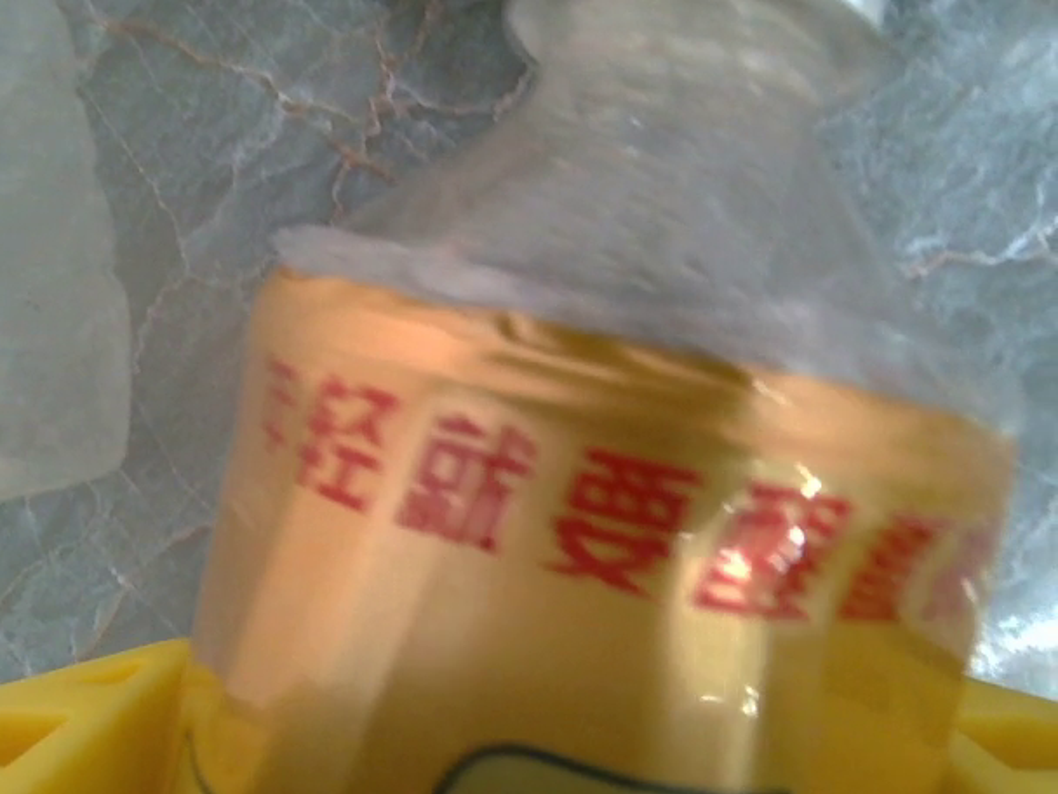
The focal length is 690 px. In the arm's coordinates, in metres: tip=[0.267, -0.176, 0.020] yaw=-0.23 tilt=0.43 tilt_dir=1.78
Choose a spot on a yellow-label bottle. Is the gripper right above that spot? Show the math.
Yellow-label bottle: pixel (606, 575)
Going straight down, the gripper lands at: (515, 643)
Gap right in the picture ~ 0.017 m
Gap up in the picture ~ 0.025 m
Picture right, in the arm's axes = (cos(yaw), sin(yaw)) = (cos(-0.23), sin(-0.23)) = (0.974, -0.228)
Picture up, in the arm's axes = (-sin(yaw), cos(yaw)) = (0.228, 0.974)
Move = gap right * picture right + gap up * picture up = 0.017 * (0.974, -0.228) + 0.025 * (0.228, 0.974) = (0.022, 0.020) m
Target = tip + move = (0.267, -0.176) + (0.022, 0.020) = (0.289, -0.156) m
Distance to move = sqrt(0.022**2 + 0.020**2) = 0.030 m
Lined up (within 0.02 m)? 0.030 >= 0.02, so no
